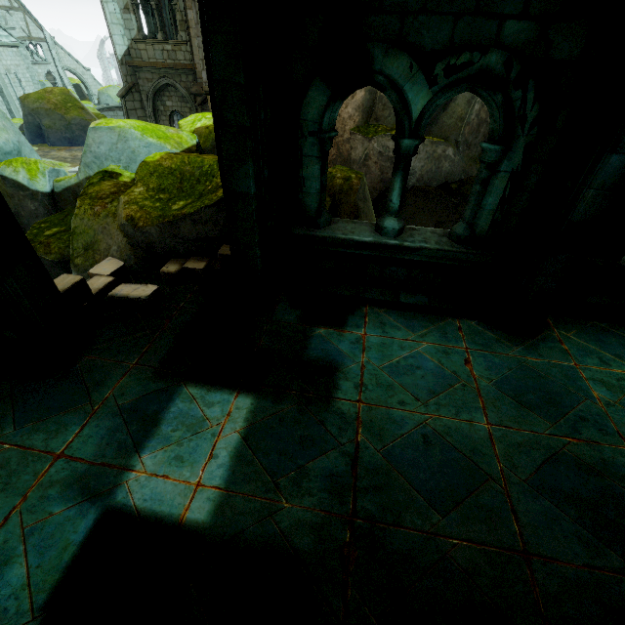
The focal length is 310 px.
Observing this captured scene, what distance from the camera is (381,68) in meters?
3.25

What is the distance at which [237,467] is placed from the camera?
9.14 ft

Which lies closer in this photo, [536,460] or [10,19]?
[536,460]

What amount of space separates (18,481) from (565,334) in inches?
249

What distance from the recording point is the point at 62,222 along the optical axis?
636cm

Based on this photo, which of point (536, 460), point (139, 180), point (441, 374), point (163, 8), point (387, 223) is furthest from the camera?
point (163, 8)

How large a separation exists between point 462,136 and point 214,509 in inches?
419

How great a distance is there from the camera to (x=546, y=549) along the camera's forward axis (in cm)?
239

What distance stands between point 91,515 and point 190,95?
59.2 ft

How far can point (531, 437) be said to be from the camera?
3109 millimetres

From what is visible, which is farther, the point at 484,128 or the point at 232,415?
the point at 484,128

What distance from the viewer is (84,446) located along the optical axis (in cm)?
288

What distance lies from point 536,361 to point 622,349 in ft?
4.39

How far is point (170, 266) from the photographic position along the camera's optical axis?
5.07 m

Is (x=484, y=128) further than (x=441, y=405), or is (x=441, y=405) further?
(x=484, y=128)

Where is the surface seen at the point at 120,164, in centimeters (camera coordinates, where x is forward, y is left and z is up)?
(664, 408, 314)

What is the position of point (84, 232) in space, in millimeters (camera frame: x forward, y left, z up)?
(5336, 3894, 1359)

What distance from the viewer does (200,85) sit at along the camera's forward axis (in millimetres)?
14531

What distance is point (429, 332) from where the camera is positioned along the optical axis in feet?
14.0

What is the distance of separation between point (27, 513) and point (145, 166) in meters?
5.46

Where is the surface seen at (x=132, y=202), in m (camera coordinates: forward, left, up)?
(5.20, 3.00, 1.83)

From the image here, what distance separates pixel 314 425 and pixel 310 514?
2.59ft

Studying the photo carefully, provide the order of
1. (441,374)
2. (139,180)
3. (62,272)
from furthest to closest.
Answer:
(62,272)
(139,180)
(441,374)
